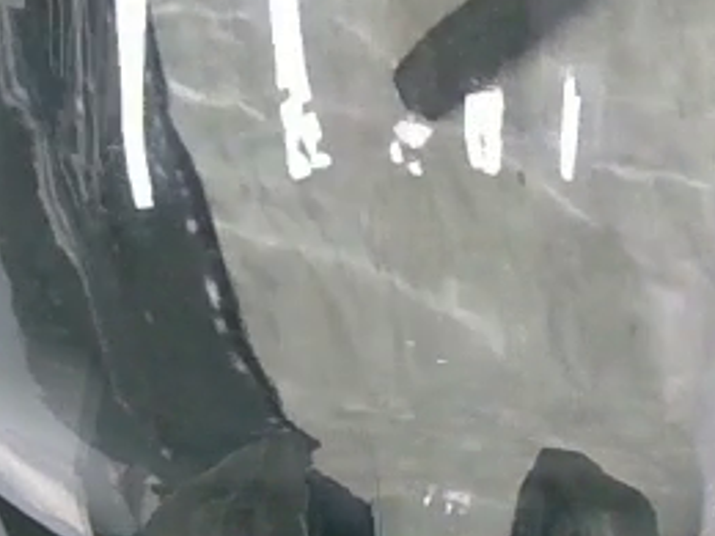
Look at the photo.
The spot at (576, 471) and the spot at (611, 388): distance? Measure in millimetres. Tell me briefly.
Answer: 6 millimeters
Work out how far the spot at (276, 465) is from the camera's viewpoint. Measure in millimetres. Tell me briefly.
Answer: About 79 millimeters from the camera.
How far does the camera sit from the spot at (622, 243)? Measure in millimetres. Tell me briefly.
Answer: Roughly 71 millimeters.
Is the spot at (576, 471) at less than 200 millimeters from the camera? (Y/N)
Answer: Y
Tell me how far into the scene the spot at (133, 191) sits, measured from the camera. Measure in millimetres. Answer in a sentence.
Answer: Its depth is about 74 millimeters.
